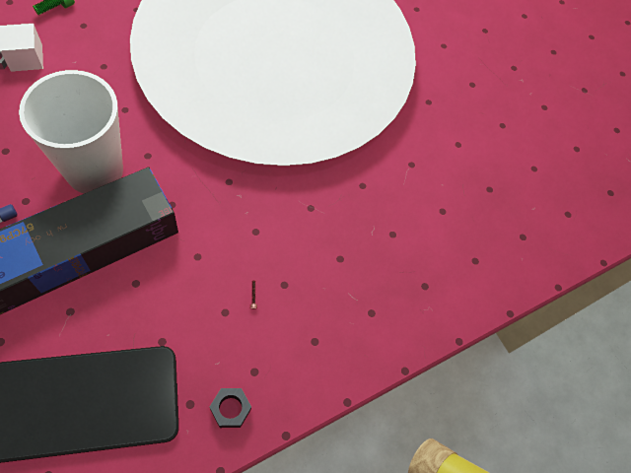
Q: Let me check the distance from the surface at (217, 103) to the block @ (21, 47). (Unit: m) Leave out the unit.
A: 0.170
Q: What distance separates the plate @ (274, 73) from the camera (m)? Leave out the unit.
A: 0.576
Q: Along the viewing direction, how far away is the surface at (330, 287) (m)? Leave out the unit.
A: 0.499
Q: Which of these two is further from the camera: the cup @ (75, 120), the bolt @ (50, 5)?
A: bolt
Q: I want to know how far the plate @ (274, 73) is from the bolt @ (50, 5). (Unit: m) Leave out the unit.
A: 0.214
Q: distance the cup @ (75, 120) and the surface at (330, 287)
(Unit: m) Leave out the unit.
A: 0.243
